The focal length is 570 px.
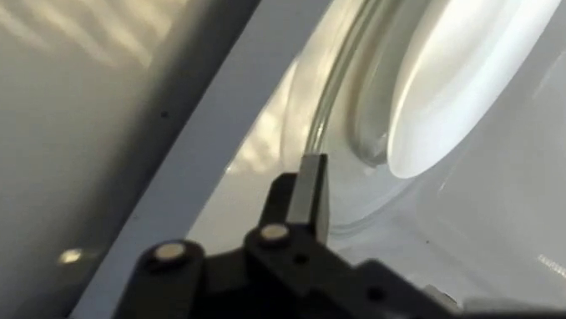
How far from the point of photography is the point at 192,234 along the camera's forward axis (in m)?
0.235

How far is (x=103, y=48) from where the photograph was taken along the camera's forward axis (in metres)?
0.201

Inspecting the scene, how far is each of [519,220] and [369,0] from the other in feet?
0.915

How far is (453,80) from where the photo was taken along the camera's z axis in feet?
1.084

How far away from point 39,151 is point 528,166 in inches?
13.53

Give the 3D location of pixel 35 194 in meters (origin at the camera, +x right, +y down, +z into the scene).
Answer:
(-0.087, 0.011, 0.223)

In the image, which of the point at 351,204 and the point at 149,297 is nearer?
the point at 149,297

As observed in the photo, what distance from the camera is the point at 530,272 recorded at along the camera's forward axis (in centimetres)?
42.4

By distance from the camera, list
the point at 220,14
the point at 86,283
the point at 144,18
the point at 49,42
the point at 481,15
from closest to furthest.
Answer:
the point at 49,42
the point at 144,18
the point at 220,14
the point at 86,283
the point at 481,15

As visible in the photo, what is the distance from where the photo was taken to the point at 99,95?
0.214m

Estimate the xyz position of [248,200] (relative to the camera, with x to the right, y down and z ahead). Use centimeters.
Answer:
(-1.4, 1.7, 24.8)

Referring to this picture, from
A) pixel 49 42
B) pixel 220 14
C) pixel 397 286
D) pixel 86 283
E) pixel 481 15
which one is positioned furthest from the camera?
pixel 481 15

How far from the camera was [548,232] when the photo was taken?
1.365 feet

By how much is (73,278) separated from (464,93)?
0.759 ft

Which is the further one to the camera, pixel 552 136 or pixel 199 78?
pixel 552 136

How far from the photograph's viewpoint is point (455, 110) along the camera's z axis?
1.120 feet

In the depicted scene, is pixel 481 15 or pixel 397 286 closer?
pixel 397 286

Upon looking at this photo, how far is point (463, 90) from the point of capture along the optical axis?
339 millimetres

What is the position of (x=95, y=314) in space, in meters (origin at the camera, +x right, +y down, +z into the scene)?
(-0.075, 0.062, 0.255)

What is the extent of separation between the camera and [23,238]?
0.233 meters

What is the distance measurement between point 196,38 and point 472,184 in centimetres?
28.5

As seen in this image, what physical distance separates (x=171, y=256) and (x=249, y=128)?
0.113m

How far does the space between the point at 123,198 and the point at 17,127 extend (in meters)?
0.071
